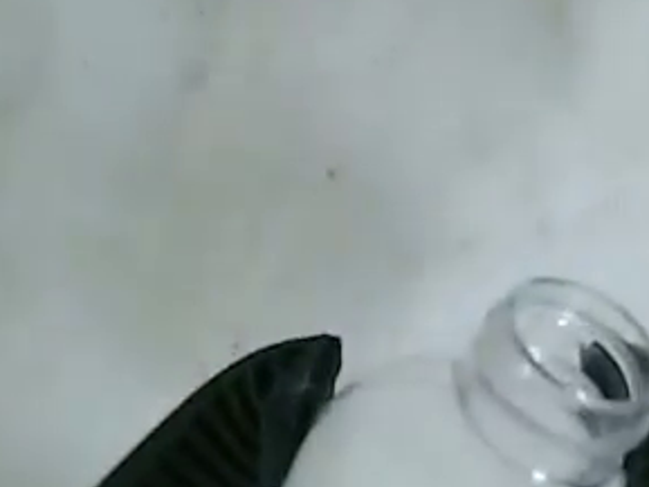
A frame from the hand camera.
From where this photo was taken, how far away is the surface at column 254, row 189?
Close to 17.5 centimetres.
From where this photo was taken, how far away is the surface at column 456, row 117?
Close to 15.7 centimetres.
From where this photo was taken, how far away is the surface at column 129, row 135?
Close to 17.6 centimetres.
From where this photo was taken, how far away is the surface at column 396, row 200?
Close to 16.8 centimetres.
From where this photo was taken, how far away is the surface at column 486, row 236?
Close to 16.7 centimetres.
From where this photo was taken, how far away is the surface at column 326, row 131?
Close to 16.5 centimetres.
